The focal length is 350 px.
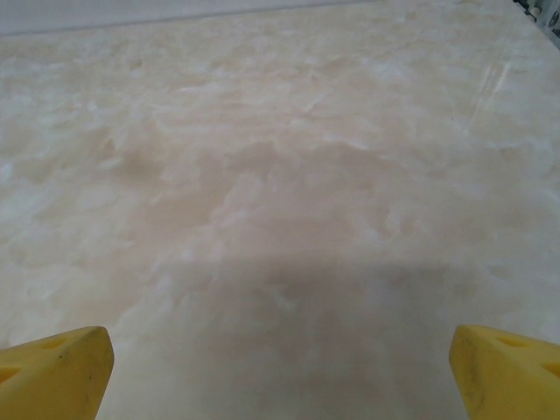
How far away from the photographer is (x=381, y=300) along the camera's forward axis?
17.3 cm

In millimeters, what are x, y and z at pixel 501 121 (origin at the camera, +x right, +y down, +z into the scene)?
(158, -66, 242)

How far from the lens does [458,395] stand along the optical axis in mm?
146

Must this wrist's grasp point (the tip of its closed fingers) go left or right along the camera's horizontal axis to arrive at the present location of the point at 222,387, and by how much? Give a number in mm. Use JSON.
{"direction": "left", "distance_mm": 27}

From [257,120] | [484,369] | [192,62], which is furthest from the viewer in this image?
[192,62]

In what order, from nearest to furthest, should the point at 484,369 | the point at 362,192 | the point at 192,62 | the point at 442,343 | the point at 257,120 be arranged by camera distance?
1. the point at 484,369
2. the point at 442,343
3. the point at 362,192
4. the point at 257,120
5. the point at 192,62

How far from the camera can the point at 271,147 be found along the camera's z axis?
24.4cm

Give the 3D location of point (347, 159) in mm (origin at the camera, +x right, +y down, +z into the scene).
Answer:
(45, -36, 231)

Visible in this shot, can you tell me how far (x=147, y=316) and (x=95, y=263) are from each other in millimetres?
50

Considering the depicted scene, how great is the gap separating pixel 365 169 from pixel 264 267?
0.094 metres

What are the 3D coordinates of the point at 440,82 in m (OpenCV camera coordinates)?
(0.128, -0.105, 0.273)

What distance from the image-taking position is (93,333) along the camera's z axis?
0.087 m

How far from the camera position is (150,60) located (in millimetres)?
327

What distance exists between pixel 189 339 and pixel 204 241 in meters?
0.057

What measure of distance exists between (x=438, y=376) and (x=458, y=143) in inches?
6.07

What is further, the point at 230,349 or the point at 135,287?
the point at 135,287

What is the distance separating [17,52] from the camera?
0.357 meters

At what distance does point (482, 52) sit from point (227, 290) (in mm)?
293

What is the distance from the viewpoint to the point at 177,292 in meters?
0.184

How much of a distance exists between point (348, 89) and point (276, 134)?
0.076 meters

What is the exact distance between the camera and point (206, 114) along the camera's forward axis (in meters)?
0.272

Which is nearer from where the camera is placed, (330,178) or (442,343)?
(442,343)

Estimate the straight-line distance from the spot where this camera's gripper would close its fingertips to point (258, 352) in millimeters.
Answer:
76

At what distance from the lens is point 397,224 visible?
198 mm

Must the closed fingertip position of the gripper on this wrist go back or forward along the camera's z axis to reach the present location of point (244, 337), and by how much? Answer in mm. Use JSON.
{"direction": "forward", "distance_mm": 74}

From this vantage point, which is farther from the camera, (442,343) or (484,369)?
(442,343)

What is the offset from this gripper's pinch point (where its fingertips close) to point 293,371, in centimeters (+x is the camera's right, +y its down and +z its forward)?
(0.5, 3.7, 6.3)
